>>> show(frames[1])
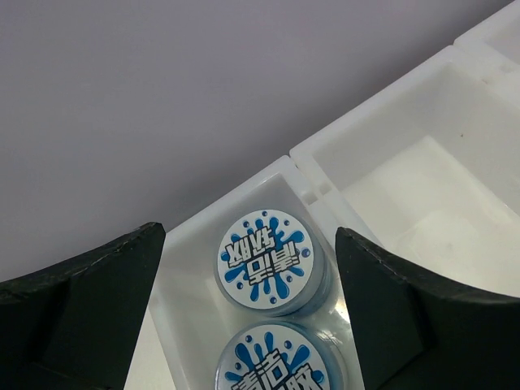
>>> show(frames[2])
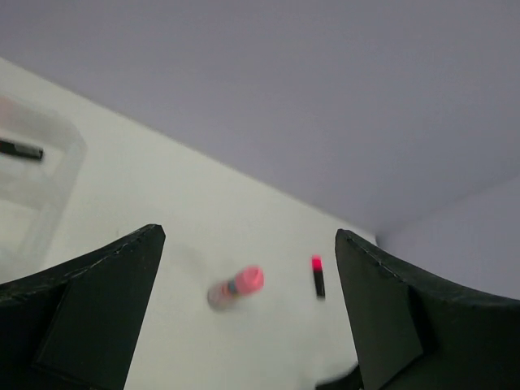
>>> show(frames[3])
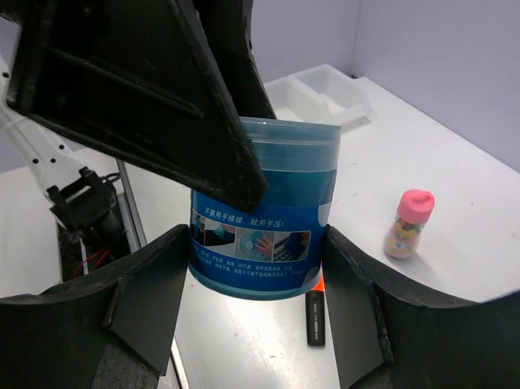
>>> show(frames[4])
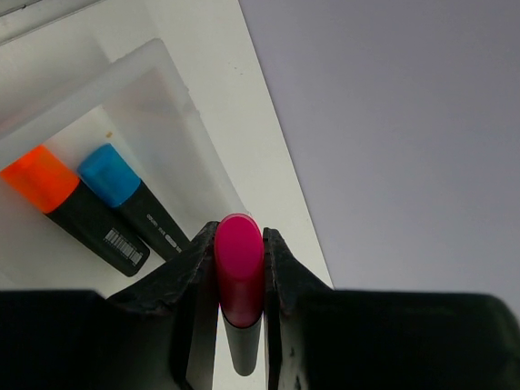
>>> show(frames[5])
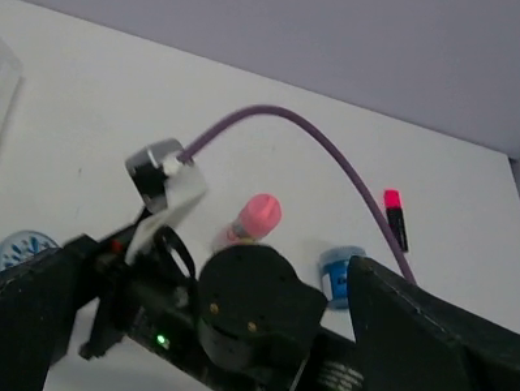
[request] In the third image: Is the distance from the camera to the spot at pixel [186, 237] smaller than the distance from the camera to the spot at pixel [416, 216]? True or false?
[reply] True.
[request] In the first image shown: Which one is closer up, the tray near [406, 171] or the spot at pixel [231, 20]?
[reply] spot at pixel [231, 20]
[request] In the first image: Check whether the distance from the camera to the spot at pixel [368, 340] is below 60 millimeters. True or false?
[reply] False.
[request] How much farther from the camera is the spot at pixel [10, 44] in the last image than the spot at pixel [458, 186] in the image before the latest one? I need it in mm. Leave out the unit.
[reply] 411
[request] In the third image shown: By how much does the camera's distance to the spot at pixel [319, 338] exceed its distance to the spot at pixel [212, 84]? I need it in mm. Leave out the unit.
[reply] 312
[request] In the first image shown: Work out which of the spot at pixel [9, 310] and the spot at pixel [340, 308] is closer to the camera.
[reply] spot at pixel [9, 310]
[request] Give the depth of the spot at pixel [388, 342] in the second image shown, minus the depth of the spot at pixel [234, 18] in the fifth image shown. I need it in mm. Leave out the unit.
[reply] -675
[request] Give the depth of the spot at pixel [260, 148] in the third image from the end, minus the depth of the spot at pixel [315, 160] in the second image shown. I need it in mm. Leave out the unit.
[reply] -669
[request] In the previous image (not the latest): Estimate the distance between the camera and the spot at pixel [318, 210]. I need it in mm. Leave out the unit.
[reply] 414
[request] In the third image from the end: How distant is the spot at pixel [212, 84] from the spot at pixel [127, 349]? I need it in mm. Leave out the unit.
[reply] 81
